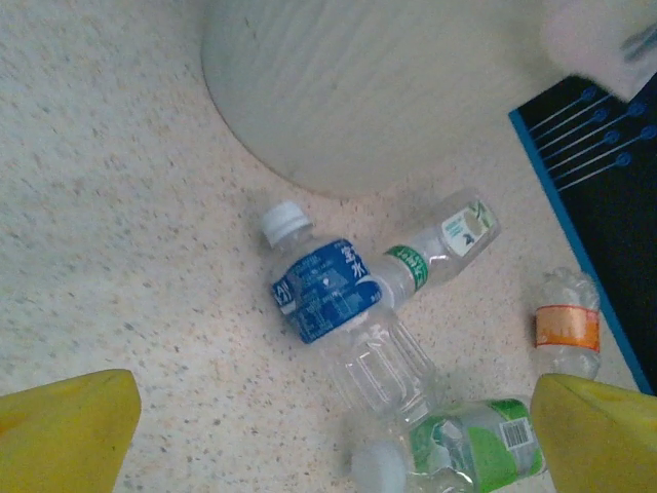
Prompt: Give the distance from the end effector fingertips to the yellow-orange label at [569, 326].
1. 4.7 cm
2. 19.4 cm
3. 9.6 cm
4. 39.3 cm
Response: 4

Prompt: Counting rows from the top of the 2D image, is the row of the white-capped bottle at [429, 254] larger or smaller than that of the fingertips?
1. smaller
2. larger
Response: 1

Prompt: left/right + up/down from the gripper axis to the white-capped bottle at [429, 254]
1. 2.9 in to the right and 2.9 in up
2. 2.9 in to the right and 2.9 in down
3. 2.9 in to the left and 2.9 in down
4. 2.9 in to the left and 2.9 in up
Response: 2

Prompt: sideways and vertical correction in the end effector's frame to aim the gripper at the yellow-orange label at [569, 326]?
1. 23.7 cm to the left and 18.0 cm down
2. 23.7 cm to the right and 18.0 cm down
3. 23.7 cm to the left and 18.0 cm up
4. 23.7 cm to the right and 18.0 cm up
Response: 2

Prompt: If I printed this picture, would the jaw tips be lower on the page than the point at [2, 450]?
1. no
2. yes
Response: 1

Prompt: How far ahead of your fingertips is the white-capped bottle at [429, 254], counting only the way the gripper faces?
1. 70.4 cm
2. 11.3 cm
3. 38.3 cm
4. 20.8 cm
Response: 4

